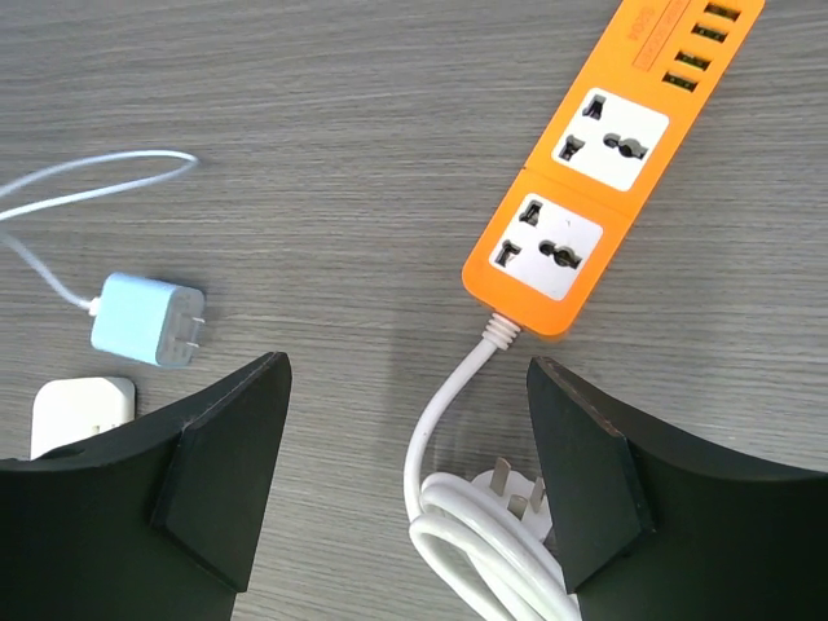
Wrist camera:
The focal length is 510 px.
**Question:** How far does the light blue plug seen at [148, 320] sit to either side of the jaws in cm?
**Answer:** 13.0 centimetres left to line up with the light blue plug seen at [148, 320].

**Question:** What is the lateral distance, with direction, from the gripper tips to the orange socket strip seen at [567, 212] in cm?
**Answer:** Should be 6.2 centimetres right.

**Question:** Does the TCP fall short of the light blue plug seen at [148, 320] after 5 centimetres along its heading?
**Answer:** Yes

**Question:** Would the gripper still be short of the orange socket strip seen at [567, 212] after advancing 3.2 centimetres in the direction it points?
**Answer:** Yes

